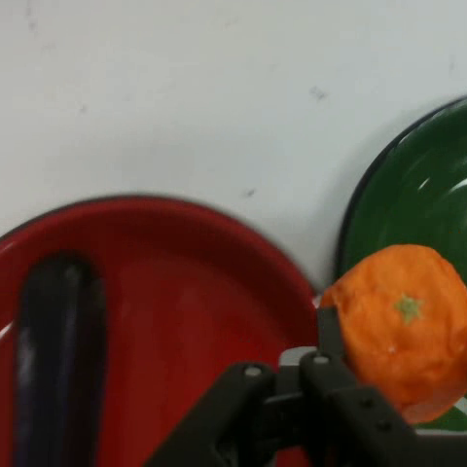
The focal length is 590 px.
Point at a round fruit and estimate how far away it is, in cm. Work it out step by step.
Position in the image: (411, 326)
Edge pixels: (372, 254), (451, 407)
Size in the image = sqrt((451 - 372)^2 + (407 - 254)^2) = 172 px
Real size ≈ 5.1 cm
Distance from the camera = focal length * real size / size in the image = 590 * 5.1 / 172 = 17.5 cm
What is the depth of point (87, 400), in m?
0.298
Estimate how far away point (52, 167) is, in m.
0.375
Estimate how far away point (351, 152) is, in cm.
35.8
